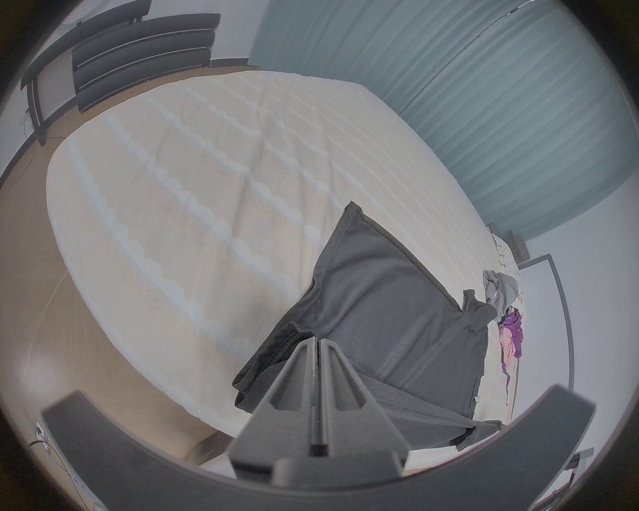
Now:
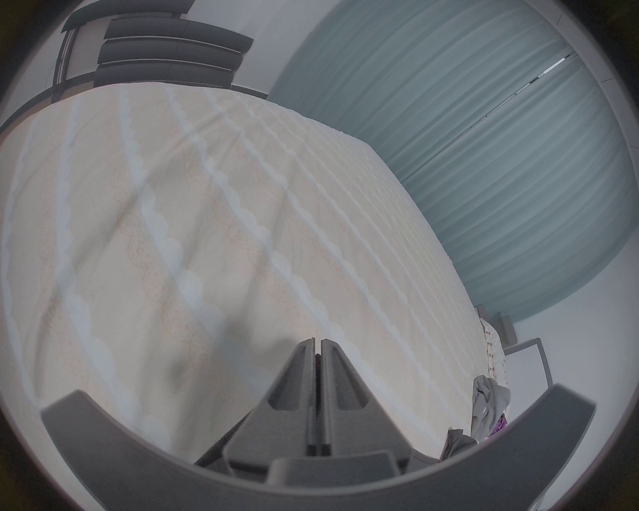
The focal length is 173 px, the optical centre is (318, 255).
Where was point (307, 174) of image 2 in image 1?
[330, 122]
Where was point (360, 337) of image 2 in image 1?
[384, 203]
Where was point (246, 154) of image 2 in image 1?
[294, 116]
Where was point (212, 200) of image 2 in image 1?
[295, 141]
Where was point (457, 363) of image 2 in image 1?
[462, 248]
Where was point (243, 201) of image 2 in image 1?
[309, 141]
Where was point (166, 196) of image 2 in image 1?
[274, 142]
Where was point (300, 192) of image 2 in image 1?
[331, 133]
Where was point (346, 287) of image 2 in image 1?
[371, 179]
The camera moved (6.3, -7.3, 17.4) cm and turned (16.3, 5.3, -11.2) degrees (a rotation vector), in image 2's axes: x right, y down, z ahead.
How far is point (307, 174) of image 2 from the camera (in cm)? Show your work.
Same point in image 1: (330, 122)
Lens distortion: too large to triangulate
Depth by eye ≈ 26.9 cm
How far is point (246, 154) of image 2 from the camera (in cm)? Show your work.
Same point in image 1: (294, 116)
Lens distortion: too large to triangulate
Depth by eye ≈ 20.1 cm
